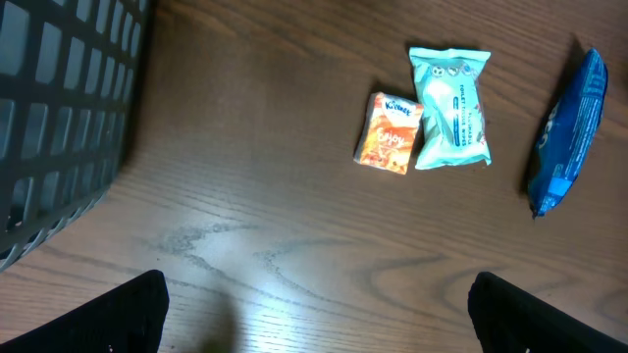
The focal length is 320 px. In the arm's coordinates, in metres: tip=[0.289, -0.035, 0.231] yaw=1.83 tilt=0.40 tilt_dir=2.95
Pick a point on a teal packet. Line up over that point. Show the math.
Teal packet: at (447, 69)
Where the gripper would land: (273, 186)
Error right in the image: about 0.168 m
Error up in the image: about 0.118 m
Image right, in the arm's axes = (cos(yaw), sin(yaw)) = (cos(1.83), sin(1.83)) = (-0.256, 0.967)
Image up, in the arm's axes = (-sin(yaw), cos(yaw)) = (-0.967, -0.256)
Move = error right * image right + error up * image up = 0.168 * (-0.256, 0.967) + 0.118 * (-0.967, -0.256) = (-0.157, 0.132) m
New position = tip + move = (0.289, -0.035) + (-0.157, 0.132) = (0.132, 0.097) m
Distance to move = sqrt((-0.157)^2 + 0.132^2) = 0.205 m
Lined up to begin with (within 0.02 m)? 0.205 >= 0.02, so no
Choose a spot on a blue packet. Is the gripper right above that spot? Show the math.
Blue packet: at (565, 138)
Where the gripper would land: (273, 186)
Error right in the image: about 0.313 m
Error up in the image: about 0.053 m
Image right, in the arm's axes = (cos(yaw), sin(yaw)) = (cos(1.83), sin(1.83)) = (-0.256, 0.967)
Image up, in the arm's axes = (-sin(yaw), cos(yaw)) = (-0.967, -0.256)
Move = error right * image right + error up * image up = 0.313 * (-0.256, 0.967) + 0.053 * (-0.967, -0.256) = (-0.131, 0.289) m
New position = tip + move = (0.289, -0.035) + (-0.131, 0.289) = (0.158, 0.254) m
Distance to move = sqrt((-0.131)^2 + 0.289^2) = 0.317 m
Lined up (within 0.02 m)? 0.317 >= 0.02, so no
